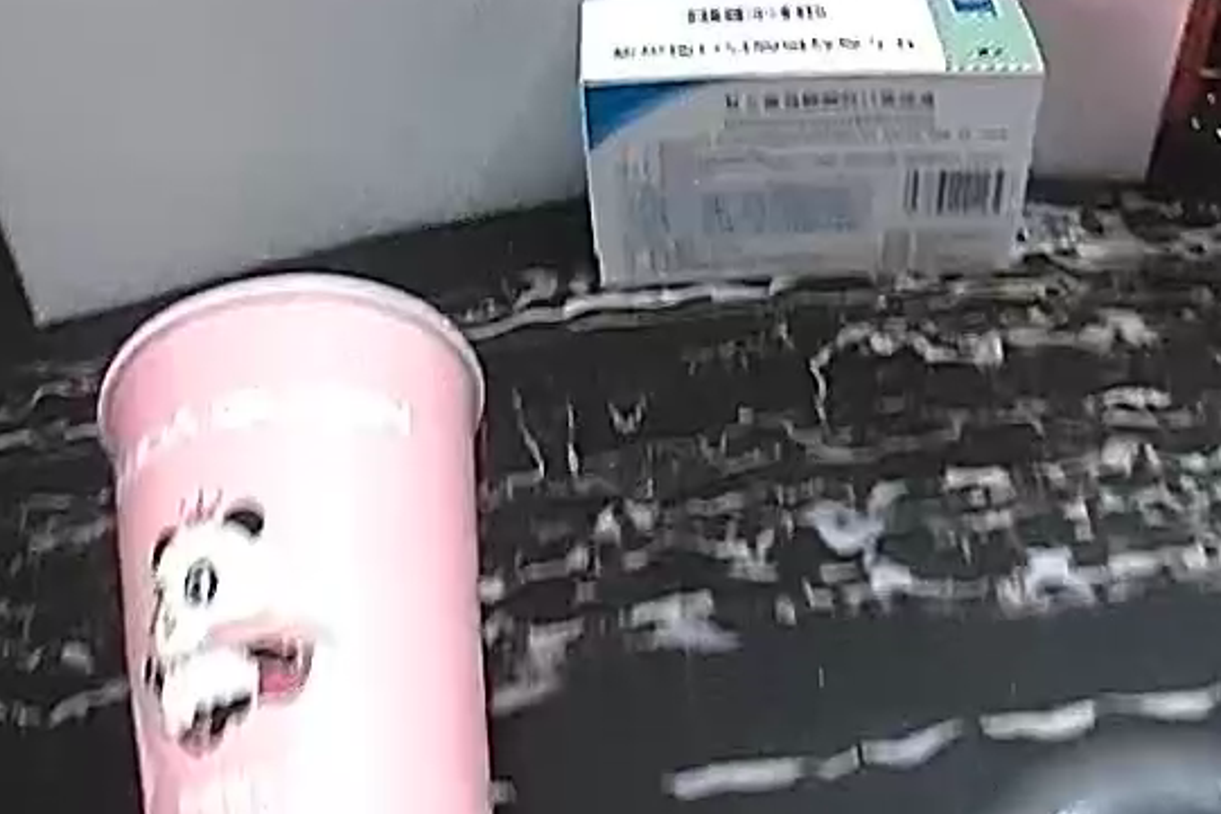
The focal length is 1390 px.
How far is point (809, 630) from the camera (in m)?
0.33
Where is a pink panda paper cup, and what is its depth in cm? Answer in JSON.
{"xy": [290, 422], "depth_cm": 26.4}
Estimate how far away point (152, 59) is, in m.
0.34
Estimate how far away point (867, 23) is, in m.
0.35
